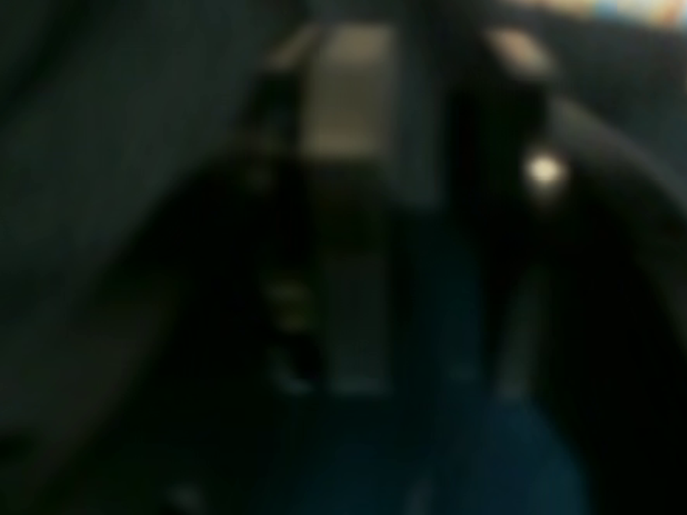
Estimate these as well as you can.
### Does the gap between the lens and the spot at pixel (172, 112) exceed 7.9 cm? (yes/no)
yes

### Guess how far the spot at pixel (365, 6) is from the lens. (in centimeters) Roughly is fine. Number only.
18

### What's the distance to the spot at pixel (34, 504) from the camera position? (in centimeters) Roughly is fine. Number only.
5

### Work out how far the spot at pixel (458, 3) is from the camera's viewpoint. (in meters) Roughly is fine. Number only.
0.19

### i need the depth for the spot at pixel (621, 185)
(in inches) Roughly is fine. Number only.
3

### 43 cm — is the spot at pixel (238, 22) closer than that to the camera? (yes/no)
yes

